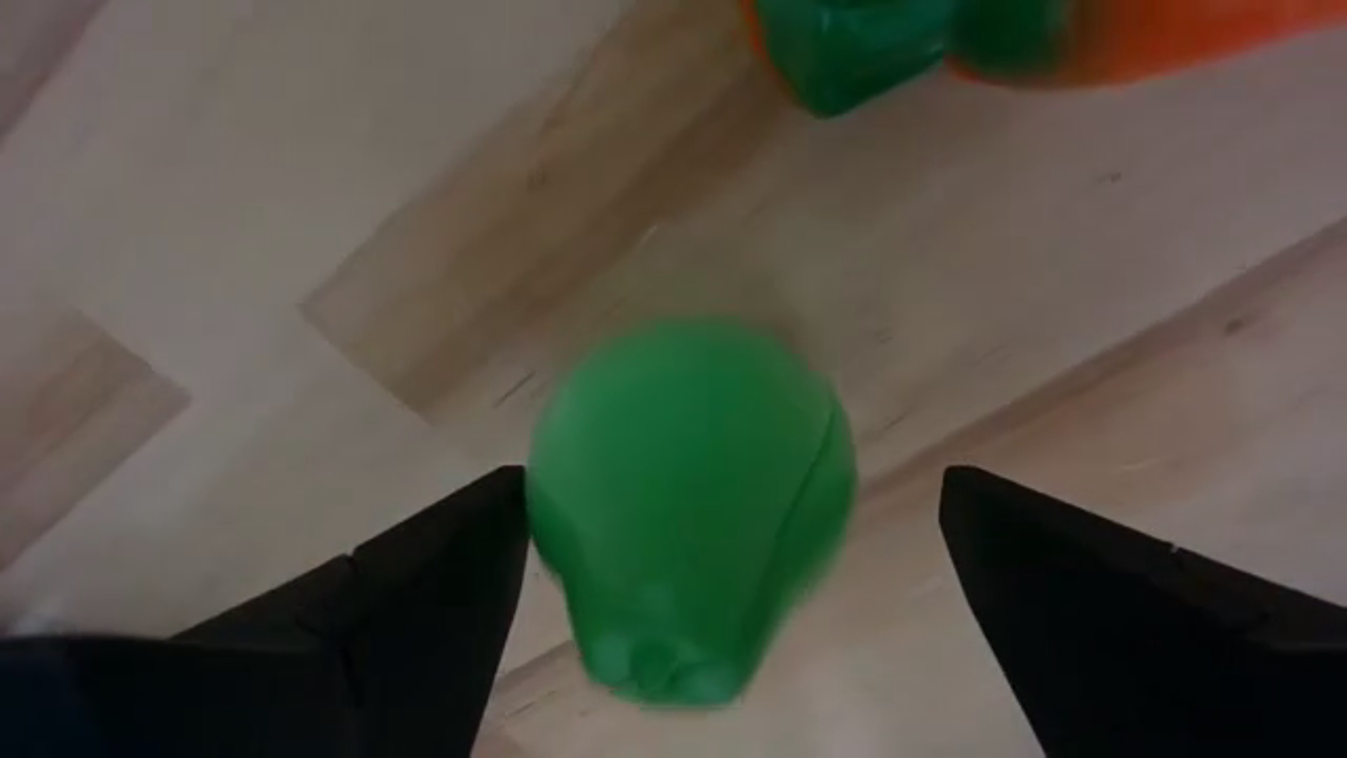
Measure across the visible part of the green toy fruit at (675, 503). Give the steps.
Real size ≈ 4.5 cm
Opposite edges: (543, 414), (805, 591)
Size in the image = sqrt((805 - 543)^2 + (591 - 414)^2) = 316 px
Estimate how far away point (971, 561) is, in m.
0.098
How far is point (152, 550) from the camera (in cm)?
14.4
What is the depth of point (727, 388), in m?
0.094
